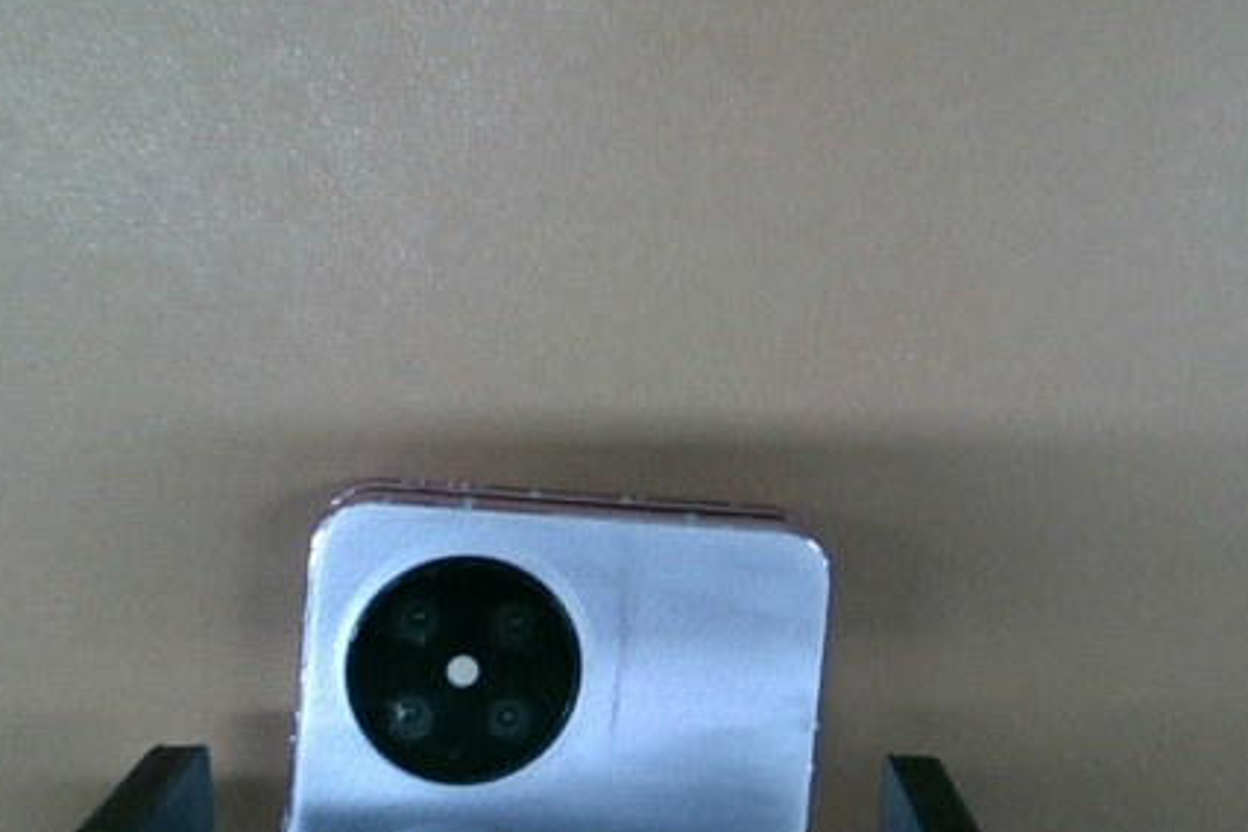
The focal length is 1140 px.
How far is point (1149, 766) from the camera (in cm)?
19.0
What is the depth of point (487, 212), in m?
0.175
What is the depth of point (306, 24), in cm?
17.1
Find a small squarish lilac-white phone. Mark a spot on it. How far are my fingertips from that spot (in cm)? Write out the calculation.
Where the fingertips would meet: at (550, 779), depth ~ 16.4 cm
Small squarish lilac-white phone: at (563, 689), depth ~ 14.7 cm
Forward = object depth - fingertip depth = 14.7 - 16.4 = -1.7 cm
Right of the fingertips ~ 0.3 cm
Down from the fingertips ~ -1.8 cm
Distance = sqrt(forward**2 + right**2 + down**2) = sqrt((-1.7)**2 + 0.3**2 + (-1.8)**2) = 2.5 cm
